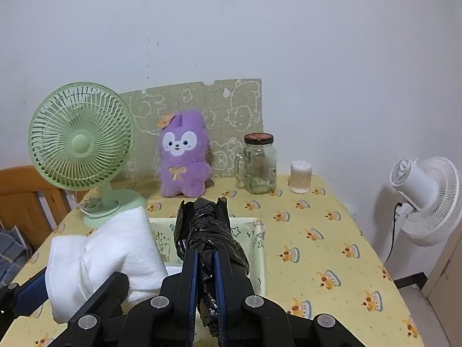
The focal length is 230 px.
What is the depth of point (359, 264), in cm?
31.4
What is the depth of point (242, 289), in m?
0.087
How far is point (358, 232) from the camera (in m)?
0.386
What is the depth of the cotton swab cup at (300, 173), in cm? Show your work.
Physical size ≈ 8.2 cm
Opposite edges: (298, 193), (302, 160)
Size in the image = √((302 − 298)² + (193 − 160)²) = 33 px
Distance = focal length × physical size / size in the image = 230 × 8.2 / 33 = 57.2 cm
